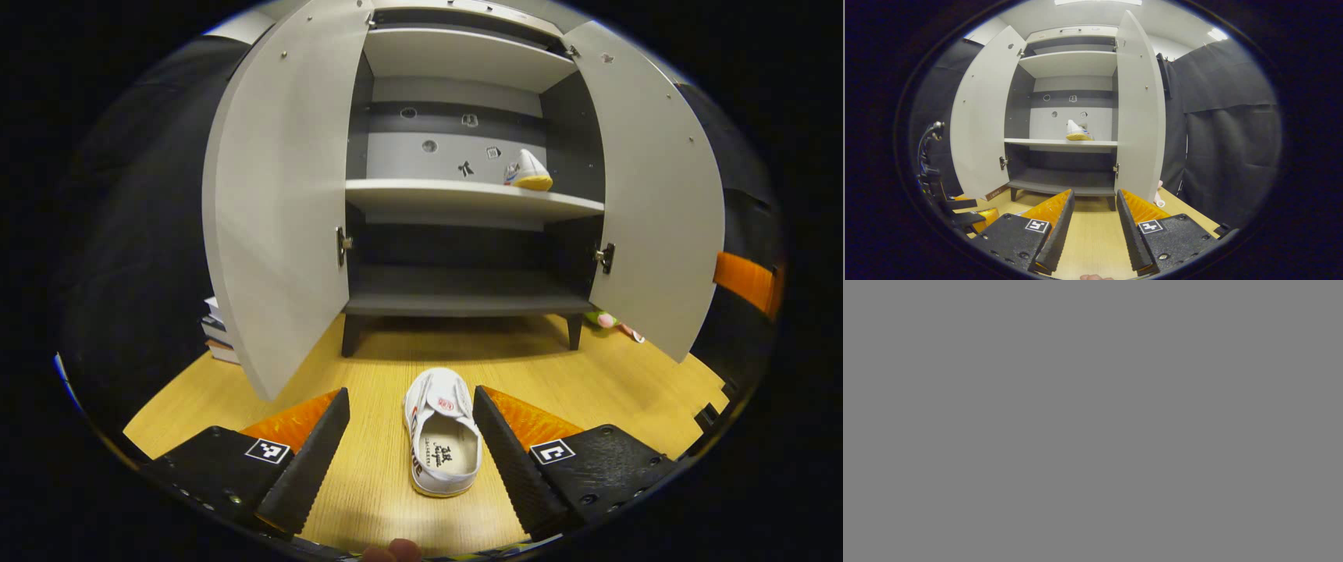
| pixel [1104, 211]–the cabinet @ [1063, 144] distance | 33.8 cm |
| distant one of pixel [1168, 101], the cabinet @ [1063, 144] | pixel [1168, 101] |
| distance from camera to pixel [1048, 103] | 68.1 cm |
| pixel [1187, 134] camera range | 90.7 cm |
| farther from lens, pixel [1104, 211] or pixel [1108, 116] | pixel [1108, 116] |
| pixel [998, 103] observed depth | 35.4 cm |
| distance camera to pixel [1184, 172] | 94.0 cm |
